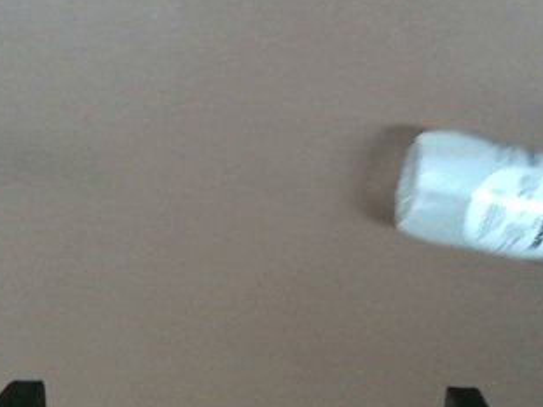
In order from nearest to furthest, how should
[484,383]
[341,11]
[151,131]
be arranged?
[341,11] → [151,131] → [484,383]

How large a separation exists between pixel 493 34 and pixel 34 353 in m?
0.428

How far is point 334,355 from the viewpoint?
0.537 meters

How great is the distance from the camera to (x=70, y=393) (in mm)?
559

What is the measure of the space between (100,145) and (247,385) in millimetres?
220

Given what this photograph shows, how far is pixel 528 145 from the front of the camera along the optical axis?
0.483m

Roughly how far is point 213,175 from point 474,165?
0.188 m

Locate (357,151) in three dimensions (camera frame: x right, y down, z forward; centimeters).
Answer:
(6.3, -3.9, 49.2)

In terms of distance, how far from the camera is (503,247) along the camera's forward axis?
437mm

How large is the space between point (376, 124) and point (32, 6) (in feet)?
0.852

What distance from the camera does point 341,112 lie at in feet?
1.590

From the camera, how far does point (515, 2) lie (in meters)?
0.457

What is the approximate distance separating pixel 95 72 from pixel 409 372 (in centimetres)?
33.2

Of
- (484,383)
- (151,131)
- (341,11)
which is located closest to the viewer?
(341,11)

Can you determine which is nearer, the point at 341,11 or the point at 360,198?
the point at 341,11

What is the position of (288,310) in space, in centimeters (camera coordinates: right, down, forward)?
(1.4, 8.2, 52.8)

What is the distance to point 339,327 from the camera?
0.530m

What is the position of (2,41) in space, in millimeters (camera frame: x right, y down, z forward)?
(-194, -117, 486)

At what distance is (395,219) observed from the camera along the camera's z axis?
50.4 cm

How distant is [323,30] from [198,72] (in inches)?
3.72

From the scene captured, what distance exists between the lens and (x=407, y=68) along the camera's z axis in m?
0.474

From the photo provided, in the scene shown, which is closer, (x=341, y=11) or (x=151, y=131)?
(x=341, y=11)

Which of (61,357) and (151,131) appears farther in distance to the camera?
(61,357)
